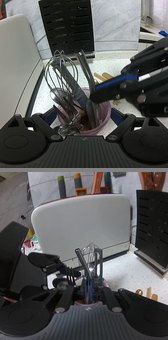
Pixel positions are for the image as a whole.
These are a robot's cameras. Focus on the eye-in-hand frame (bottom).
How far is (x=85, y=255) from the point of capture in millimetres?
360

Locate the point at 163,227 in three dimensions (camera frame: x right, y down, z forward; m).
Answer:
(0.213, -0.079, 0.187)

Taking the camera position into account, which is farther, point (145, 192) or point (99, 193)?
point (99, 193)

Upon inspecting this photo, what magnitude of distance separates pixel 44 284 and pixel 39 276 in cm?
1.6

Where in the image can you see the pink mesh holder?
(105, 281)

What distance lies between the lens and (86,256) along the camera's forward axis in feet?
1.192

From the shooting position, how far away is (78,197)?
253mm

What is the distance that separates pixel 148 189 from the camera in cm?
19.0

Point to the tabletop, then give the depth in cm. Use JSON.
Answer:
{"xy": [129, 275], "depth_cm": 31.4}

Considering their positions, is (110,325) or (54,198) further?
(54,198)

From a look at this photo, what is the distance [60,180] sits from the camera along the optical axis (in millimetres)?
247

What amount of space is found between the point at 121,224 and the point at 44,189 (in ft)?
1.144

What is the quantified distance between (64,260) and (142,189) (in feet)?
1.276

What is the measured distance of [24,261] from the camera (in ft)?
0.440

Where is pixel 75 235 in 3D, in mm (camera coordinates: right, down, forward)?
(-28, -66, 308)

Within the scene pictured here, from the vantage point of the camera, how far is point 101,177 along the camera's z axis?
241 mm

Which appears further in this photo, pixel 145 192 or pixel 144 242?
pixel 144 242

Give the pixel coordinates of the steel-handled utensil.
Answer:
(82,262)

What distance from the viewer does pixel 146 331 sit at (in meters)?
0.031
